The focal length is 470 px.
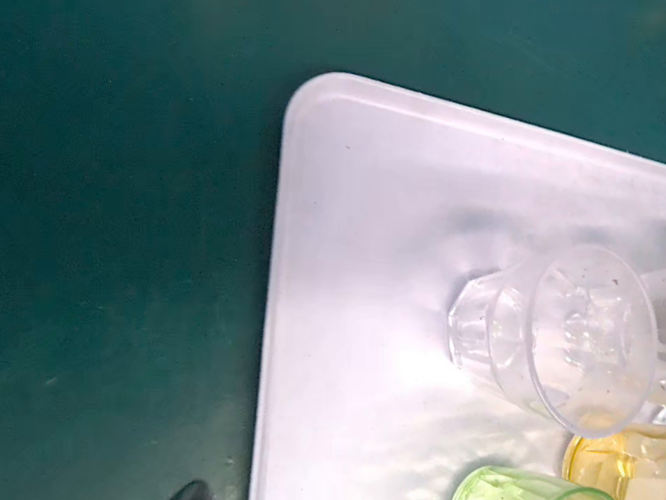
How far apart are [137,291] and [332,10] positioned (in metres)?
0.171

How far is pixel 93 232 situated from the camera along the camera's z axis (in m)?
0.236

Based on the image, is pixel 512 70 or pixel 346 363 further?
pixel 512 70

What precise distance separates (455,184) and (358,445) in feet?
0.484

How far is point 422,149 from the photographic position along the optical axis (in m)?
0.276

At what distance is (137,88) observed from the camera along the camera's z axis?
0.803ft

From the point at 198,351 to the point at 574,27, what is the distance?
327 mm

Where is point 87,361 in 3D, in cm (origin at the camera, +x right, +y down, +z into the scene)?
(-9.8, 4.2, 23.1)

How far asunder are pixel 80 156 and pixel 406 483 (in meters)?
0.215

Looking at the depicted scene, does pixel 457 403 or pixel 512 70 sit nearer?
pixel 457 403

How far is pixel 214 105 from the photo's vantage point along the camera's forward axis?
25.2 cm

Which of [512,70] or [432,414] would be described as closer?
[432,414]

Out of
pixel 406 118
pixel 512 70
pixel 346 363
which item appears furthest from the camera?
pixel 512 70

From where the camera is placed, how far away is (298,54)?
0.869 ft

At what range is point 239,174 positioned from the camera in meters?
0.252

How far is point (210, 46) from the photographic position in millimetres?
254

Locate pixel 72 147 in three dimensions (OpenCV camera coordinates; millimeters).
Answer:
(-107, -43, 237)

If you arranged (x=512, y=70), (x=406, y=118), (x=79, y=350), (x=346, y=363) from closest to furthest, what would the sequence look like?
(x=79, y=350), (x=346, y=363), (x=406, y=118), (x=512, y=70)

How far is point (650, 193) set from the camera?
0.326 m

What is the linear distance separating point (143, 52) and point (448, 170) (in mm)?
165

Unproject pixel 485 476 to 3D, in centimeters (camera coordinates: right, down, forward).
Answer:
(8.7, 11.9, 25.7)

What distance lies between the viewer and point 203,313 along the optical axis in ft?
0.795

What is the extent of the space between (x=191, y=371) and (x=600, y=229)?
273 millimetres
